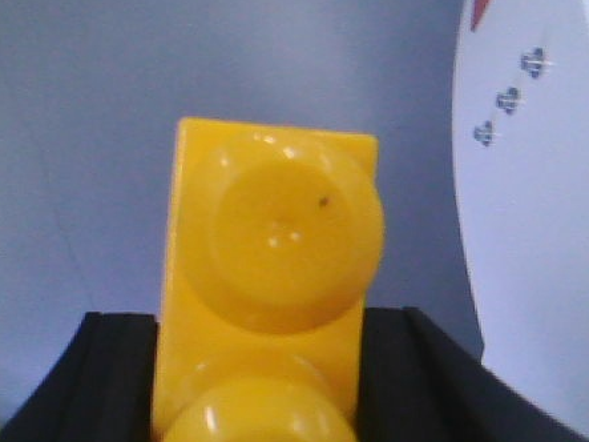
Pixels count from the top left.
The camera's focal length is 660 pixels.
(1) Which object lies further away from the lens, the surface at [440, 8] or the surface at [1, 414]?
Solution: Farther: the surface at [440, 8]
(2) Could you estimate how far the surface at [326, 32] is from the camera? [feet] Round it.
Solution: Roughly 5 ft.
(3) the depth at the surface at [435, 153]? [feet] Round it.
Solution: About 4 ft.
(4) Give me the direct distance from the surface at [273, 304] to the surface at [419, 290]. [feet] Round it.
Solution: ~4 ft
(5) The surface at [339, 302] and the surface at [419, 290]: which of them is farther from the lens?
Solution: It would be the surface at [419, 290].
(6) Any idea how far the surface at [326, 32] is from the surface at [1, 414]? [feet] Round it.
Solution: It's about 3 ft.
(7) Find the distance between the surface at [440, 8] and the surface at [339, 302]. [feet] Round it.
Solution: The distance is about 5 ft.
